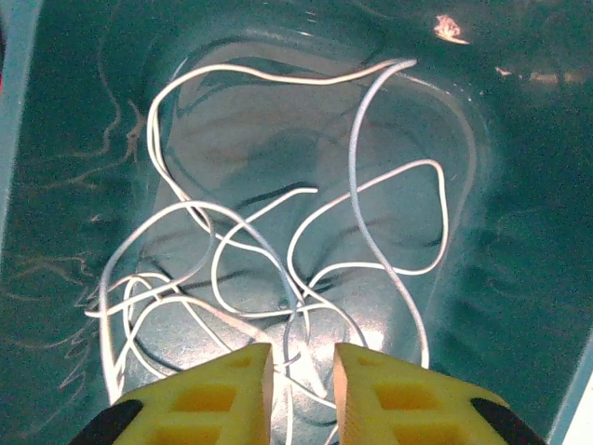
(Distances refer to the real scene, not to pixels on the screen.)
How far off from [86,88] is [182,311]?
9.5 centimetres

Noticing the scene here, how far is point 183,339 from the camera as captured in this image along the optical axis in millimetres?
160

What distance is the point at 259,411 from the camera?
7.0 centimetres

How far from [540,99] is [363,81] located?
61 millimetres

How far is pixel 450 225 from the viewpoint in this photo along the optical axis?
155mm

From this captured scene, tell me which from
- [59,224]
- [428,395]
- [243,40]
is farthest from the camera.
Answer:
[243,40]

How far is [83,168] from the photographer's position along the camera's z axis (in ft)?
0.365

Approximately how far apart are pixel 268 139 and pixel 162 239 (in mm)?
60

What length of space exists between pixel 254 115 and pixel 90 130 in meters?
0.059

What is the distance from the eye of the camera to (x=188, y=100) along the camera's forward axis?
5.60 inches

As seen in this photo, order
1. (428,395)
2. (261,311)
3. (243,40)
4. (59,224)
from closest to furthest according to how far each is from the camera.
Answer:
(428,395) < (59,224) < (243,40) < (261,311)

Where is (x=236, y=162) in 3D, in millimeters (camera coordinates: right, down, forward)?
(-24, -24, 148)

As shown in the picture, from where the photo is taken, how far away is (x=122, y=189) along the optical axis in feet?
0.449

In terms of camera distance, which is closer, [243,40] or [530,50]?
[530,50]

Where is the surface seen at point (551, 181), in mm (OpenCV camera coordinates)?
(86, -14, 121)

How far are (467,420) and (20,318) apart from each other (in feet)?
0.371

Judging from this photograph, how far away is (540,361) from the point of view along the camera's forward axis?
11.2 cm

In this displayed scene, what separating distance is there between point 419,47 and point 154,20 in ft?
0.290

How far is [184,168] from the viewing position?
14.7 cm

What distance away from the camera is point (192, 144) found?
5.74 inches

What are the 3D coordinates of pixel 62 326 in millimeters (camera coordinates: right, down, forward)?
(-78, 35, 121)

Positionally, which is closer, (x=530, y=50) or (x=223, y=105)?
(x=530, y=50)
